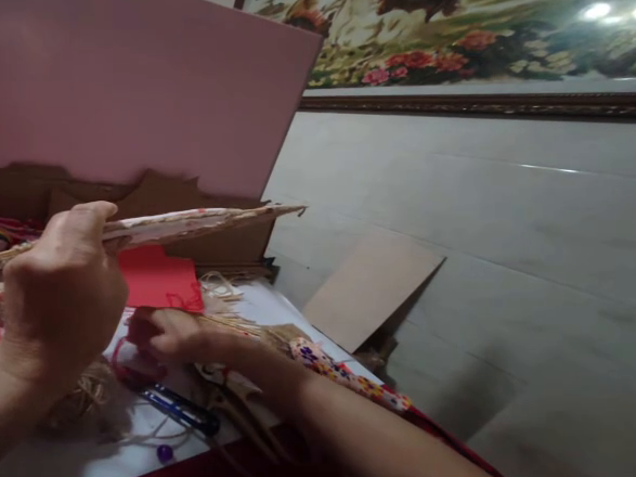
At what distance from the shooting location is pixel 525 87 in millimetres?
1343

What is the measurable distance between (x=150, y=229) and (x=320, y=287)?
1660 millimetres

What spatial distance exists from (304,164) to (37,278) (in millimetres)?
1794

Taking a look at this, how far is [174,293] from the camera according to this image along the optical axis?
51.3cm

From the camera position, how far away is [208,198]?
2.174 ft

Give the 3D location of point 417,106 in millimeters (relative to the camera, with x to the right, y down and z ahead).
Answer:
(342, -648, 1492)

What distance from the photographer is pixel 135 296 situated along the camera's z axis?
47.0 cm

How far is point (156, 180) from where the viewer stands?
22.54 inches

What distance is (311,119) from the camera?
69.37 inches

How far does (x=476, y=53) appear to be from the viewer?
1.393 m

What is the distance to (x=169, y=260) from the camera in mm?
597

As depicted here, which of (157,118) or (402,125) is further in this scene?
(402,125)

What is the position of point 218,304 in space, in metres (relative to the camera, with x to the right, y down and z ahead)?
(-0.150, 0.146, 0.560)

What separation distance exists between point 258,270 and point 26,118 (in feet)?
1.912

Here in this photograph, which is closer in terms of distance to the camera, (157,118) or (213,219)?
(213,219)

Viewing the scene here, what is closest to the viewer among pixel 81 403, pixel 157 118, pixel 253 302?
pixel 81 403

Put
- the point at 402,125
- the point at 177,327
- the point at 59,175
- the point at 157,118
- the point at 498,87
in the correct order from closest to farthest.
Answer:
the point at 177,327
the point at 59,175
the point at 157,118
the point at 498,87
the point at 402,125

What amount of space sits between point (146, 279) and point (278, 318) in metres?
0.231

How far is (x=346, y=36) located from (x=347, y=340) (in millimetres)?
1744

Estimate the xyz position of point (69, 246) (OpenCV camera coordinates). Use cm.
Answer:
(-11.1, 0.8, 13.4)

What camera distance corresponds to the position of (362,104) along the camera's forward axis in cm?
161.5

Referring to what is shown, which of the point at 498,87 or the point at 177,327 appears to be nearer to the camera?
the point at 177,327

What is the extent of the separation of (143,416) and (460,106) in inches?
60.03
